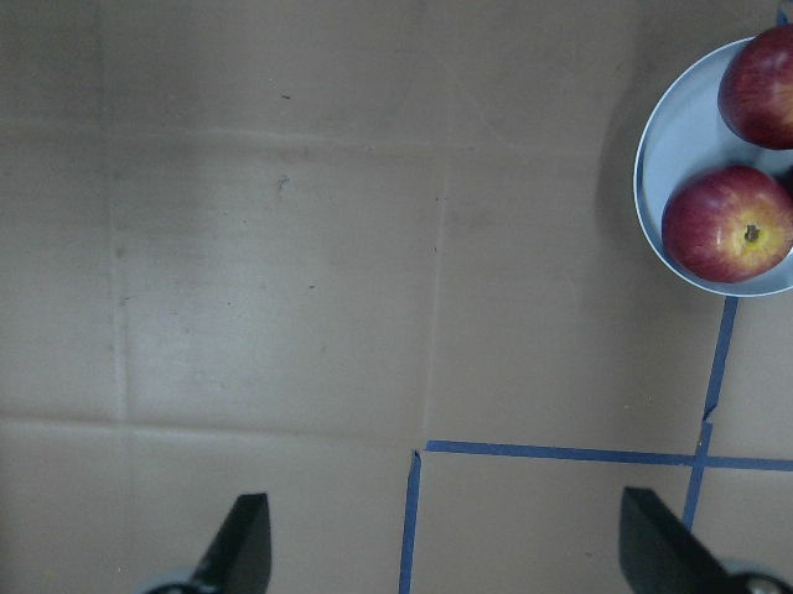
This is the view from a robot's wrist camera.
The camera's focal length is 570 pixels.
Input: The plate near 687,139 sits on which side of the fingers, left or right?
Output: right
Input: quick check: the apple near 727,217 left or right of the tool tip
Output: right
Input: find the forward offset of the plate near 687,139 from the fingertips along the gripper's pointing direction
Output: approx. 27.0 centimeters
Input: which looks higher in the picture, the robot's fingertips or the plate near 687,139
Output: the plate near 687,139
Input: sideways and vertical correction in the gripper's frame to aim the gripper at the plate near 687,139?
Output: 19.7 centimeters right / 14.9 centimeters up
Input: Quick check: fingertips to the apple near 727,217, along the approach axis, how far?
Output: approx. 21.2 centimeters
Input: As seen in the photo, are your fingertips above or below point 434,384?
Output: below
